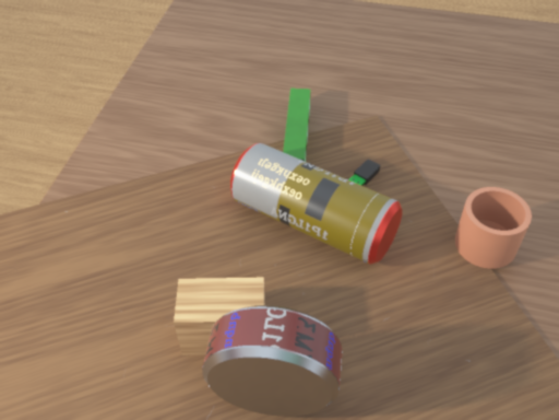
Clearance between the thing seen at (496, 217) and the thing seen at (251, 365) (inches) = 5.9 in
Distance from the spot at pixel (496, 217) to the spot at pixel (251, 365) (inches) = 10.1 in
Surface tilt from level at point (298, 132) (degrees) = 0°
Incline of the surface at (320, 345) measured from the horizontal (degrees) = 43°
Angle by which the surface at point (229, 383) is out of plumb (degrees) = 0°
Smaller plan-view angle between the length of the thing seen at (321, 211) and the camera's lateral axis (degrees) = 32°
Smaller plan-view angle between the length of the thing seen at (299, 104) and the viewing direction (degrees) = 6°
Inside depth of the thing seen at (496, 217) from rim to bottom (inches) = 1.4 in
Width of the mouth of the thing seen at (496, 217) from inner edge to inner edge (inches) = 1.6 in
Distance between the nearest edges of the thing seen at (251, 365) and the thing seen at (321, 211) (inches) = 3.5 in
